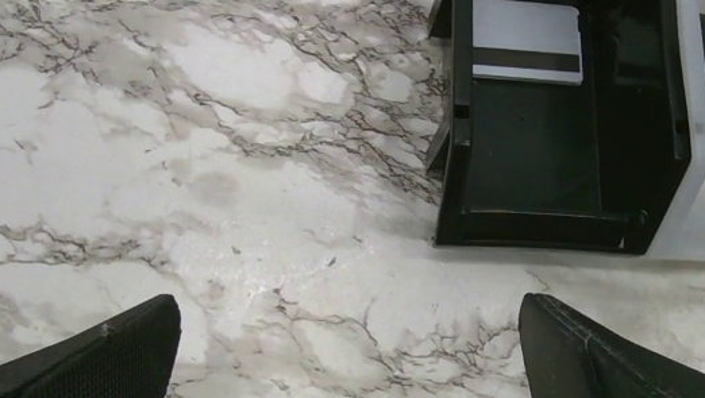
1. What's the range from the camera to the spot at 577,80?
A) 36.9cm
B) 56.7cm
A) 36.9cm
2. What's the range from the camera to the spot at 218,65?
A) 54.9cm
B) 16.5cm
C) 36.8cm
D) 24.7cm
C) 36.8cm
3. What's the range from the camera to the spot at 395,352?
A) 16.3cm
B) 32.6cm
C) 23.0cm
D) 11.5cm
B) 32.6cm
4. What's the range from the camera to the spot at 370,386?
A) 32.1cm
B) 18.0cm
A) 32.1cm
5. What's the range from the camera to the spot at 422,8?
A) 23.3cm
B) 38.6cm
B) 38.6cm
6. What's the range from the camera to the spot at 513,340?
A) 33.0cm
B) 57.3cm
A) 33.0cm
